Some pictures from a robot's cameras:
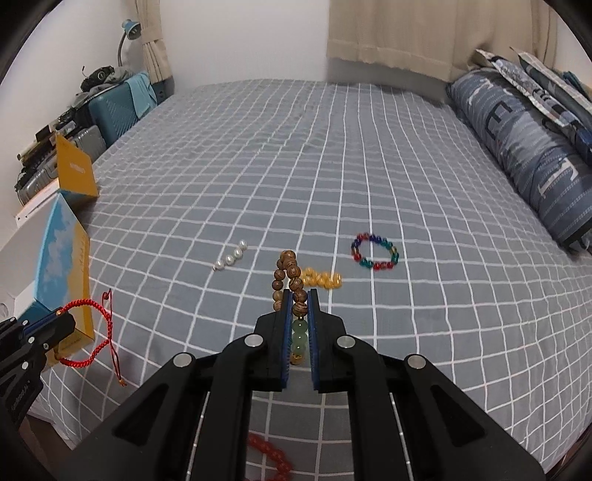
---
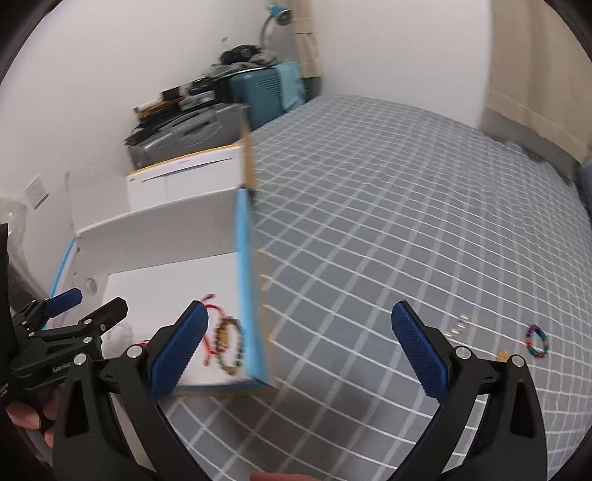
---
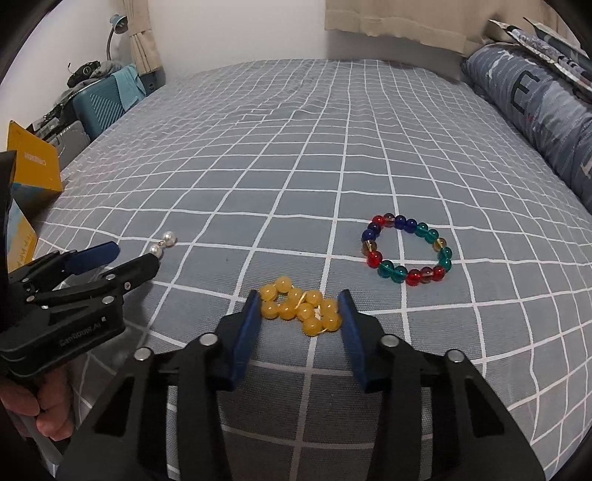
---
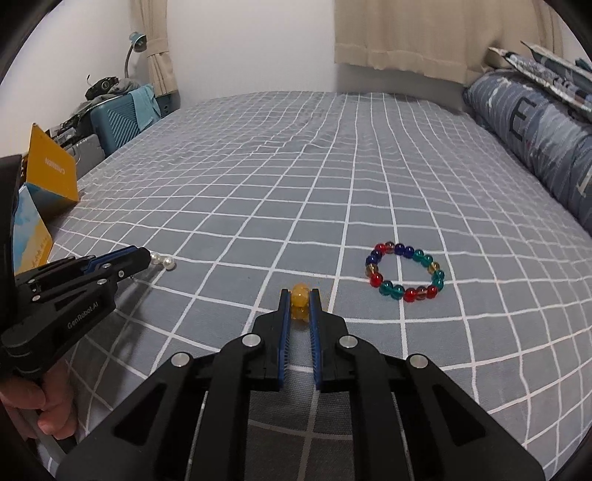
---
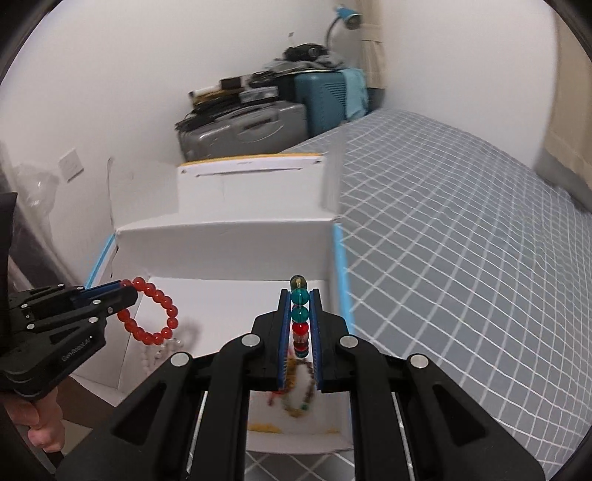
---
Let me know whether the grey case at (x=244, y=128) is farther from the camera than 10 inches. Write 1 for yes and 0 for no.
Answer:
1
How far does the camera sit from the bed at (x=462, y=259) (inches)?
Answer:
14.6
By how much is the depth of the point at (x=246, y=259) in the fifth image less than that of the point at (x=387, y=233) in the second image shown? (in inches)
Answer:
3.2
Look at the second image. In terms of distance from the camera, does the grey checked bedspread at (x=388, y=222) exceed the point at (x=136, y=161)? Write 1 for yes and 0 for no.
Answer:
0
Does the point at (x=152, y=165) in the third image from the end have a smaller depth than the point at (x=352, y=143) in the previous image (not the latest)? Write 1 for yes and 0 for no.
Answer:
1
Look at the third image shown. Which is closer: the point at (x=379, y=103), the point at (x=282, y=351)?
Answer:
point at (x=282, y=351)
